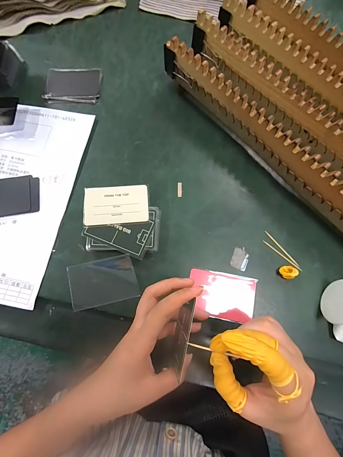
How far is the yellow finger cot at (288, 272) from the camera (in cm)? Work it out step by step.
Opposite edges: (277, 272), (299, 272)
True size ~ 2.8 cm
Size in the image = 299 - 277 = 22 px
Focal length ~ 240 px
Distance = focal length * true size / size in the image = 240 * 2.8 / 22 = 30.5 cm
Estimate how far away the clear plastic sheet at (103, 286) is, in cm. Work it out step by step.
Opposite edges: (69, 290), (135, 275)
True size ~ 8.8 cm
Size in the image = sqrt((135 - 69)**2 + (290 - 275)**2) = 68 px
Distance = focal length * true size / size in the image = 240 * 8.8 / 68 = 31.1 cm
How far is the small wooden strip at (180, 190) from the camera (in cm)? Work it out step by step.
Opposite edges: (179, 182), (179, 197)
True size ~ 2.2 cm
Size in the image = 197 - 182 = 15 px
Distance = focal length * true size / size in the image = 240 * 2.2 / 15 = 35.2 cm
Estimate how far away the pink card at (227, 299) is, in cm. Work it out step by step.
Opposite edges: (189, 277), (256, 290)
True size ~ 8.7 cm
Size in the image = sqrt((256 - 189)**2 + (290 - 277)**2) = 68 px
Distance = focal length * true size / size in the image = 240 * 8.7 / 68 = 30.7 cm
